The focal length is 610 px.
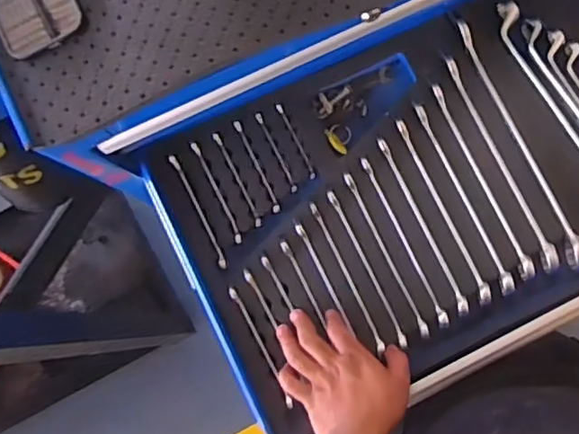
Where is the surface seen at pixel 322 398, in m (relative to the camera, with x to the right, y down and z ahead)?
(0.038, 0.188, 0.632)

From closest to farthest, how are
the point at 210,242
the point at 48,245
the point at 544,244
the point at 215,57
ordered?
the point at 215,57 < the point at 544,244 < the point at 210,242 < the point at 48,245

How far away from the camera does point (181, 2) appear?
1.948 ft

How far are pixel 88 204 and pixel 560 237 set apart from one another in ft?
3.83

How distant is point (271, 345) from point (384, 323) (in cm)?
12.9

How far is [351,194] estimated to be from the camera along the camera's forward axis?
0.71 m

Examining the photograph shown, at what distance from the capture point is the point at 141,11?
600 millimetres

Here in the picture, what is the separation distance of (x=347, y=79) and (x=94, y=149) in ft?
0.97

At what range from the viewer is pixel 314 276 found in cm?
70.6

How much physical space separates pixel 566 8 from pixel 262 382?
573 mm

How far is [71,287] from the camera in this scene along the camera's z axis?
1.60 meters

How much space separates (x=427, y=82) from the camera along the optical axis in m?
0.70

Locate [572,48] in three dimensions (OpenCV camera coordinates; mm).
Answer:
(347, -208, 695)

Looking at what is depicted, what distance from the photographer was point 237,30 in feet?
1.90

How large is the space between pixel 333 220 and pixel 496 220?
19.2cm

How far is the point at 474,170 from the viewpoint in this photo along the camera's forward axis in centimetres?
69.4

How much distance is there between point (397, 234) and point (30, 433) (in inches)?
51.91

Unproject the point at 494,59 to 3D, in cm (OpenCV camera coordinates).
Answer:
(24.8, -19.1, 70.4)

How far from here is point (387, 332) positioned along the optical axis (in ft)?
2.24

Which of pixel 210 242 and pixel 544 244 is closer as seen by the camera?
pixel 544 244

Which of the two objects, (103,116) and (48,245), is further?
(48,245)

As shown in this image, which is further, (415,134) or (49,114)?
(415,134)

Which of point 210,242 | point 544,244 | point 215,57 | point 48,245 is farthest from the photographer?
point 48,245
